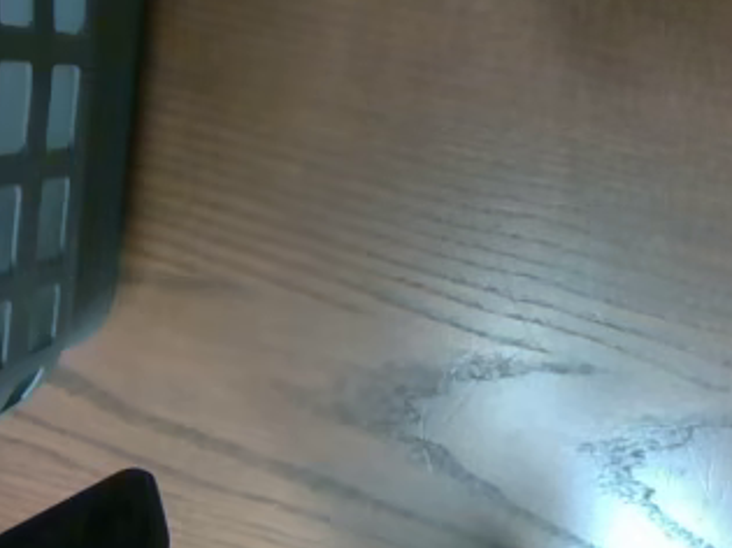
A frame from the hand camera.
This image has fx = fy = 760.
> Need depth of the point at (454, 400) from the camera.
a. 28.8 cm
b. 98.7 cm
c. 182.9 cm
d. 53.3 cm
a.
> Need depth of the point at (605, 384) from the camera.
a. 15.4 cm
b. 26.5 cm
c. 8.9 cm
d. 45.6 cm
b.
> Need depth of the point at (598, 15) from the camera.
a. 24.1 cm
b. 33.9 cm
a.
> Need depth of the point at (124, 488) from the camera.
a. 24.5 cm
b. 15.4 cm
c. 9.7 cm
c.
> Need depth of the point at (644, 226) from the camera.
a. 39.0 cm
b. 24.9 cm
b.
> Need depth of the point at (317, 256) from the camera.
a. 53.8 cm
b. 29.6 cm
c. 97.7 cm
b.
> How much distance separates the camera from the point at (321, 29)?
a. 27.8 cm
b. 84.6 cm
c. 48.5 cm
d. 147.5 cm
a.
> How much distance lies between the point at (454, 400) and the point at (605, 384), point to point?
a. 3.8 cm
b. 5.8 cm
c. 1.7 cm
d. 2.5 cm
b.
